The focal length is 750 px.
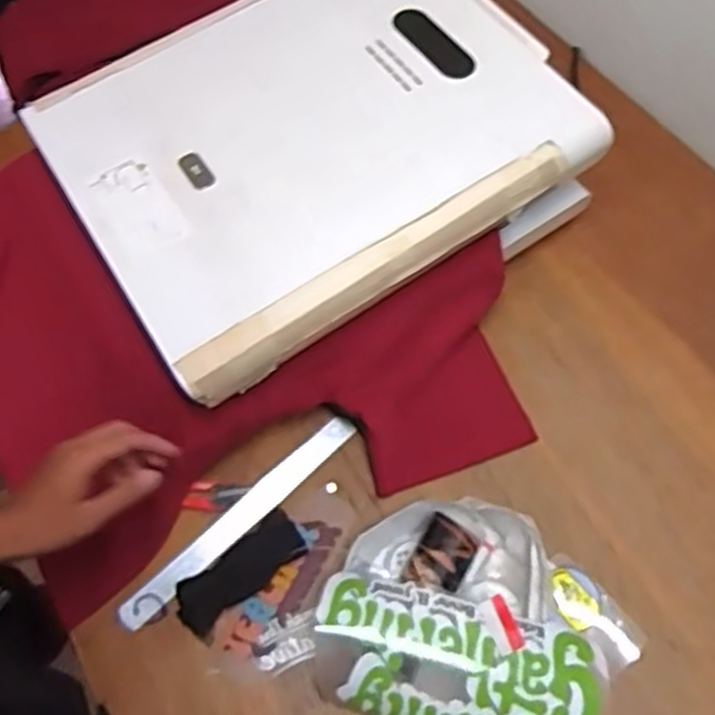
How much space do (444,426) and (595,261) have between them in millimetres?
271

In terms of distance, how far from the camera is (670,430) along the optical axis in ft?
2.68

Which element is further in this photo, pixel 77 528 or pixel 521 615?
pixel 521 615

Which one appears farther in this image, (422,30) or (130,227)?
(422,30)

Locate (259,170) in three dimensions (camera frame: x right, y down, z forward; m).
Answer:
(-0.100, -0.191, 0.745)

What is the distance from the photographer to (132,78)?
2.612 ft

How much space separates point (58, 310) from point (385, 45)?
0.46 meters

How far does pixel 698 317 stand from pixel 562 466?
23.4 cm

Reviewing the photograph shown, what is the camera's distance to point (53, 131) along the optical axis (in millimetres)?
792

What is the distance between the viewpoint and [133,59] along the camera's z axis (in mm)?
808

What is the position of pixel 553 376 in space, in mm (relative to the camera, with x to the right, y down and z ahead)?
(213, 17, 836)

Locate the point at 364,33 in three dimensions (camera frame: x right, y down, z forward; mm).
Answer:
(9, -366, 809)

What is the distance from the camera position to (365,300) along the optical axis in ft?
2.33

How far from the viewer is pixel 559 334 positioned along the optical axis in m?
0.85

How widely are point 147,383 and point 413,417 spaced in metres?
0.28

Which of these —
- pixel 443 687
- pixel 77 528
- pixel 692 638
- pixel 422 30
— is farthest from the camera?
pixel 422 30

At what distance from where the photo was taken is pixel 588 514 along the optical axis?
2.601 ft

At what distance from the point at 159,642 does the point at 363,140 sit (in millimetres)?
523

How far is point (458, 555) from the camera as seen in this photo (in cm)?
71.5

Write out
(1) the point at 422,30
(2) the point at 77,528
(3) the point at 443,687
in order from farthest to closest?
(1) the point at 422,30
(3) the point at 443,687
(2) the point at 77,528

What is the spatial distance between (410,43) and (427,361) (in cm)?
36.0

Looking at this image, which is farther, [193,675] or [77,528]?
[193,675]

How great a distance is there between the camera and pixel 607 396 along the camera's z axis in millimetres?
829
